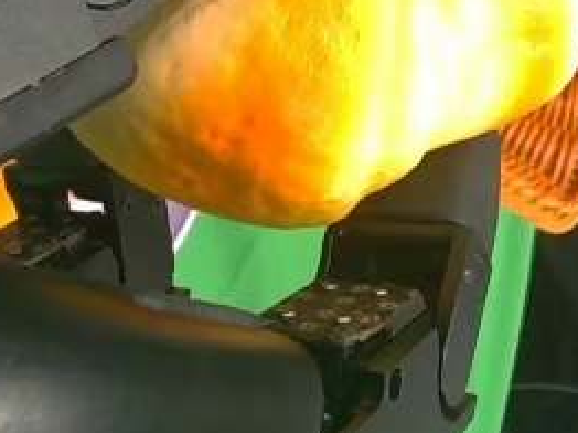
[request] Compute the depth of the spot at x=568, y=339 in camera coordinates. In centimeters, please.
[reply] 78.7cm
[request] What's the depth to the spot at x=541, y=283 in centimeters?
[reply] 80.8cm
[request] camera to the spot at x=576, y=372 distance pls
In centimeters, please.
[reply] 77.4cm
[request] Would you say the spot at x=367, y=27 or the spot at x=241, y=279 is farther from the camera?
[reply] The spot at x=241, y=279
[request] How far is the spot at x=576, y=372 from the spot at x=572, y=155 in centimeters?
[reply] 42.4cm
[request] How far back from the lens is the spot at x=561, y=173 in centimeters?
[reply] 40.6cm
